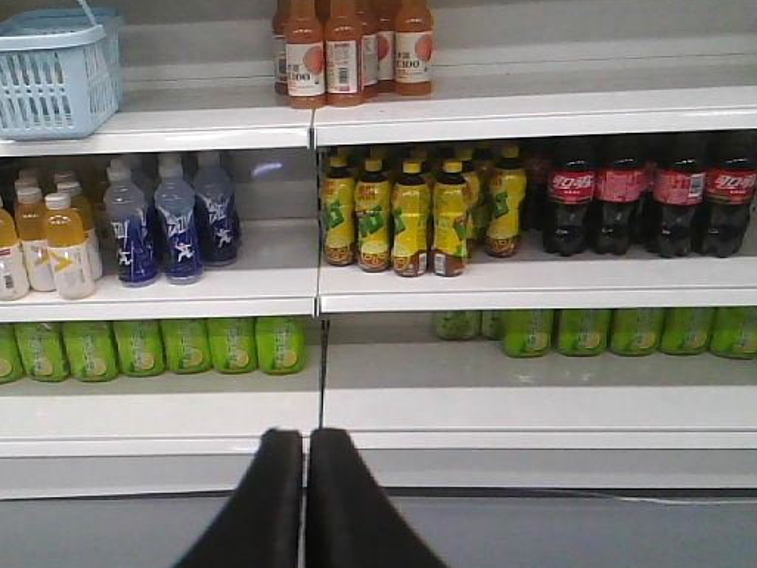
Find the true width of the yellow-labelled tea bottles. [centimetres]
=> around 6 centimetres
Estimate the physical length of the yellow-labelled tea bottles from the picture. [centimetres]
=> around 21 centimetres
Depth reading at the coke? [centimetres]
=> around 127 centimetres
